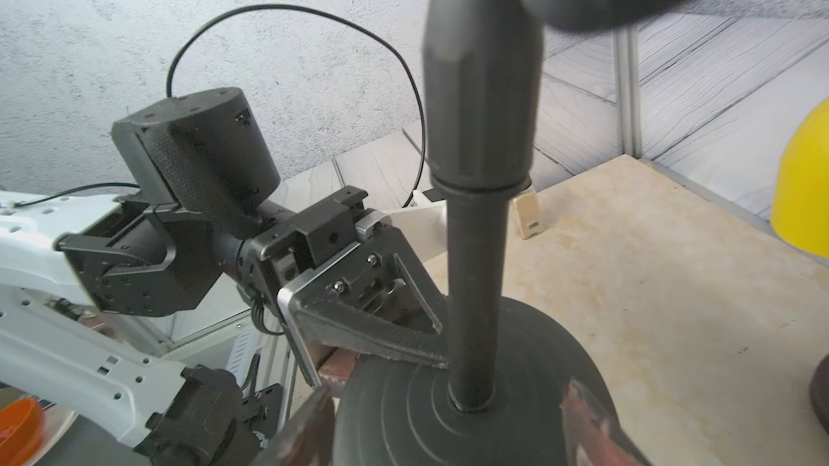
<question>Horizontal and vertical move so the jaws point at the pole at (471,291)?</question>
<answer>Right 0.005 metres; up 0.024 metres.</answer>
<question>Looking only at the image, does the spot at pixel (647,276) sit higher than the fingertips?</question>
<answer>Yes.</answer>
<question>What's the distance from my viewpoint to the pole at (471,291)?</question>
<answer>0.094 metres.</answer>
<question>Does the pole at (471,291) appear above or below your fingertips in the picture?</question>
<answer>Above.</answer>
